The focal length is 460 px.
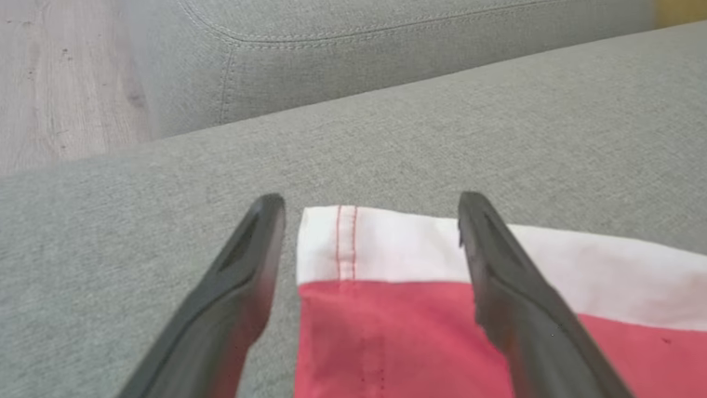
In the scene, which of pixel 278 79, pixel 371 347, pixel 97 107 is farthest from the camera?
pixel 97 107

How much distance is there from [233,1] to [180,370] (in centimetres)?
35.5

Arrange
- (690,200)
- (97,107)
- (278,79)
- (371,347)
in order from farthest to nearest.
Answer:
(97,107) > (278,79) > (690,200) > (371,347)

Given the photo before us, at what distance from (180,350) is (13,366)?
0.322 feet

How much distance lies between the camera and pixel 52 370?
0.13m

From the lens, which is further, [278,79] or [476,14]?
[476,14]

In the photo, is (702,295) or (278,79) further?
(278,79)

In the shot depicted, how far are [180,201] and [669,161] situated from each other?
0.22m

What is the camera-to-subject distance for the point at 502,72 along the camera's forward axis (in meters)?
0.27

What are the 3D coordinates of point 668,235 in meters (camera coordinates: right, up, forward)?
(0.126, -0.015, 0.176)

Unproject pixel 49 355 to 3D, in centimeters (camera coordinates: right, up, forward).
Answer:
(-8.9, -4.6, 13.7)

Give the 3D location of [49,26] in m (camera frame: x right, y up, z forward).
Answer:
(-0.621, 0.353, 0.919)

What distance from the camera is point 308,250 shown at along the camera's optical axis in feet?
0.47

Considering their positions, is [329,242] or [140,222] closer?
[329,242]

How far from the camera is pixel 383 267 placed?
0.466ft

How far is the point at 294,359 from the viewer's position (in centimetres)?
13.9

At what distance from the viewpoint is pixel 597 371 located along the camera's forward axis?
6.4cm

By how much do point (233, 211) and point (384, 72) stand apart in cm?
24.7

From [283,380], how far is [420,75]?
324mm

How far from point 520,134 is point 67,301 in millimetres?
199

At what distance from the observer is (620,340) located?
0.14 m

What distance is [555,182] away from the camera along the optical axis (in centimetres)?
19.5

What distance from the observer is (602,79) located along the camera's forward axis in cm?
26.6
